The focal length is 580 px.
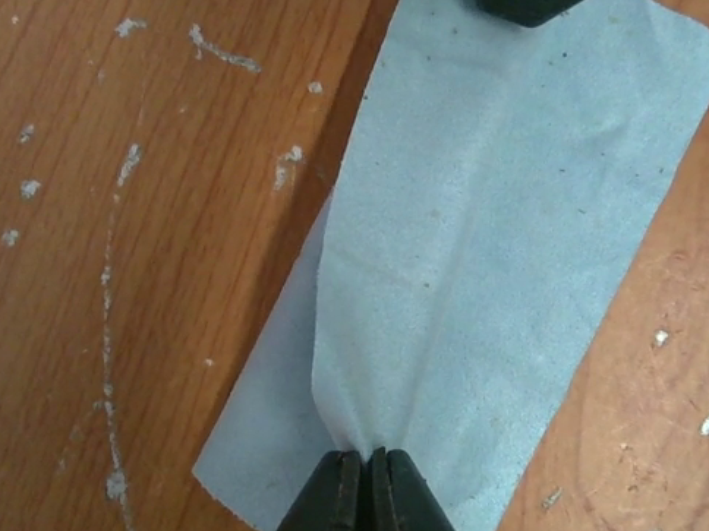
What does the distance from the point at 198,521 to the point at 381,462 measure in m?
0.06

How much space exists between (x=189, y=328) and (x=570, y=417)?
3.36 inches

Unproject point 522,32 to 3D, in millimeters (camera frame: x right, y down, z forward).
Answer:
(38, -52, 129)

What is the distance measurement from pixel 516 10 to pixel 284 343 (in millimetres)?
85

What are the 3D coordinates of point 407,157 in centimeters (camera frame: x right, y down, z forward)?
(1.2, -2.4, 12.8)

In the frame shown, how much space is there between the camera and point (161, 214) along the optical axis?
0.435 ft

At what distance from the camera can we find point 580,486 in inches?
4.68

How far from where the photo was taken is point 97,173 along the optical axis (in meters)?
0.14

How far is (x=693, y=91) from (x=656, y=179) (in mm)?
22

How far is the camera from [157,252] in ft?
0.43

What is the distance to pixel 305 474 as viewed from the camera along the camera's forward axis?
12.0cm

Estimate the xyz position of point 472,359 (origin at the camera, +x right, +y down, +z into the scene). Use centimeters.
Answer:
(2.5, 2.0, 12.2)

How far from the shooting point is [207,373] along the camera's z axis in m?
0.13

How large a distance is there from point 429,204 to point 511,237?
0.02 m

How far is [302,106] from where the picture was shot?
0.13 metres

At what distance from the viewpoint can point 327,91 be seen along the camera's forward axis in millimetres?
134

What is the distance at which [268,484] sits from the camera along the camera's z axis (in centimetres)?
12.0
